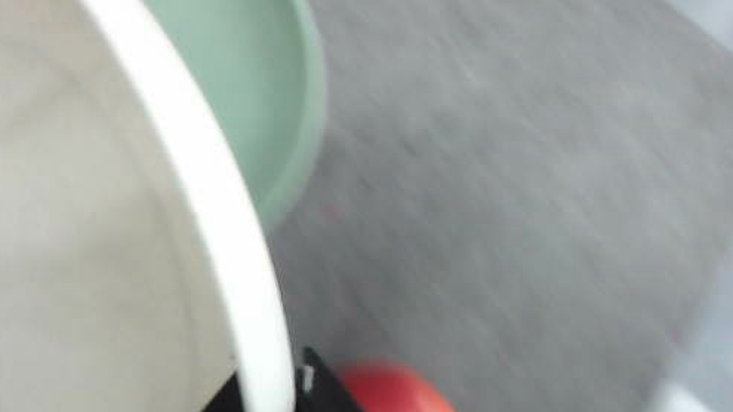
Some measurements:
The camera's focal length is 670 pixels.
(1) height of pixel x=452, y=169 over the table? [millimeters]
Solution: 0 millimetres
